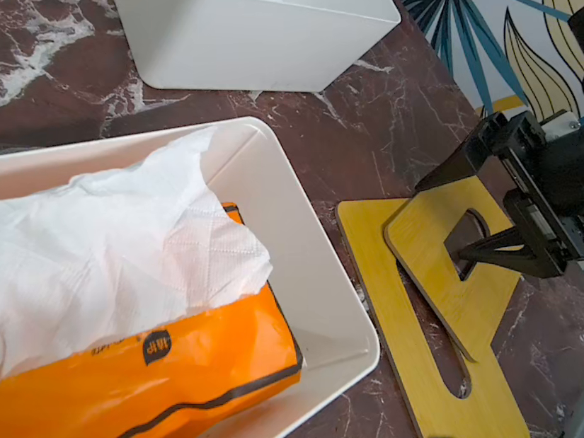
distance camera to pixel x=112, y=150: 19.4 centimeters
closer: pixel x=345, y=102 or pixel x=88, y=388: pixel x=88, y=388
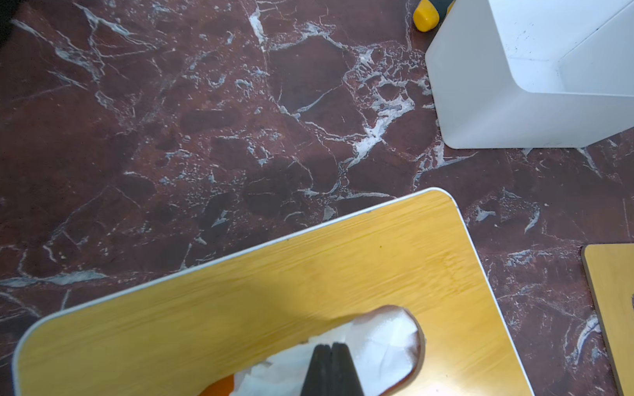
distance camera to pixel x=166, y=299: 11.7 centimeters
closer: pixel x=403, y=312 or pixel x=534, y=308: pixel x=403, y=312
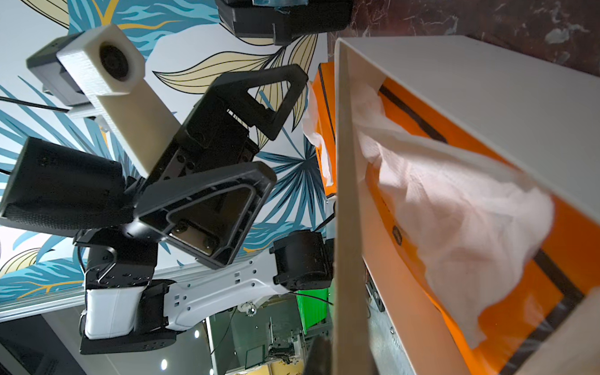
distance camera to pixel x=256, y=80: 24.1 centimeters
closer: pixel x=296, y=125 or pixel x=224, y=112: pixel x=224, y=112
